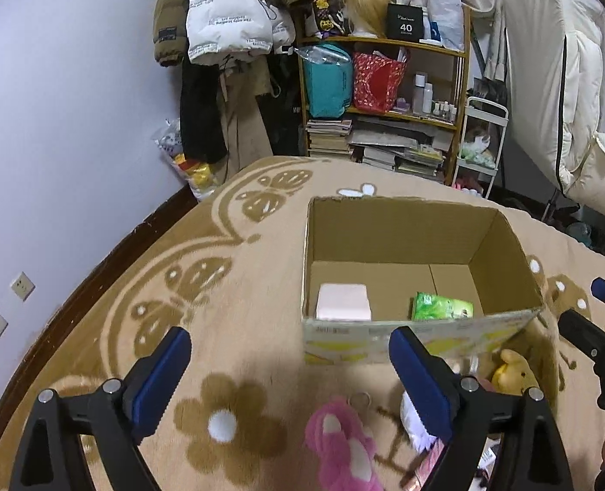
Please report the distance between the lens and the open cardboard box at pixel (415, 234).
12.1 inches

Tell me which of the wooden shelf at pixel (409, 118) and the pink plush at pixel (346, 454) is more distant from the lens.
the wooden shelf

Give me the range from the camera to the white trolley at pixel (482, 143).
35.3 inches

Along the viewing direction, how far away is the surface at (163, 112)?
39.4 inches

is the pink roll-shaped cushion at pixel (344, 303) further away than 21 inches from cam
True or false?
false

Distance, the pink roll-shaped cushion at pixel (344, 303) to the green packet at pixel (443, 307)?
4.9 inches

